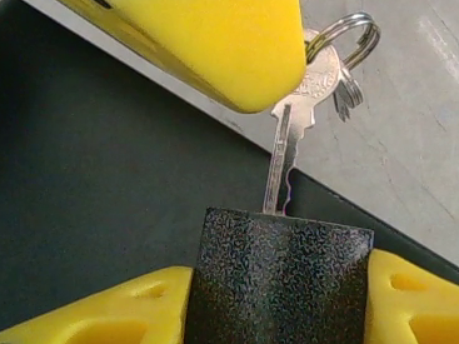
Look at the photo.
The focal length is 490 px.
Image up/down needed from the gripper axis for the thin silver key = up
the dark speckled padlock distance from fingertips (mm) = 10
the thin silver key ahead of fingertips along the gripper's pointing direction (mm) = 20
